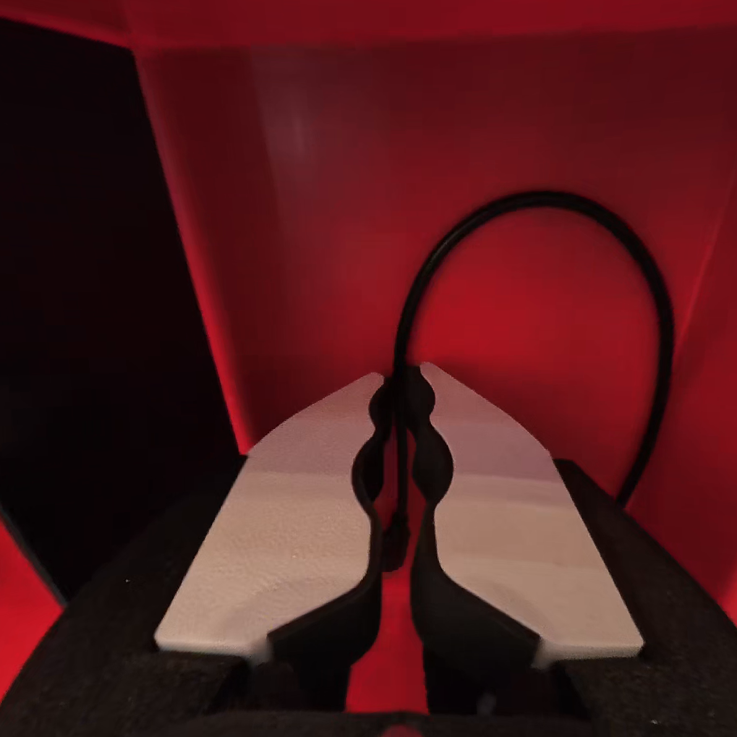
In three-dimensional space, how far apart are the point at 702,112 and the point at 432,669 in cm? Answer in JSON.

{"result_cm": 17.7}

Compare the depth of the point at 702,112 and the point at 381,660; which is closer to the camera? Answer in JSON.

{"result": "point at 702,112"}

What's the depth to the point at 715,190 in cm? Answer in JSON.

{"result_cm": 11.2}

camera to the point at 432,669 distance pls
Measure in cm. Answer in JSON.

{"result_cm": 16.5}

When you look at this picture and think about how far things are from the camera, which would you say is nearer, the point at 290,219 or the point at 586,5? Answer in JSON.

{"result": "point at 586,5"}

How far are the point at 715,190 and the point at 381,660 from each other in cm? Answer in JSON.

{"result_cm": 17.8}

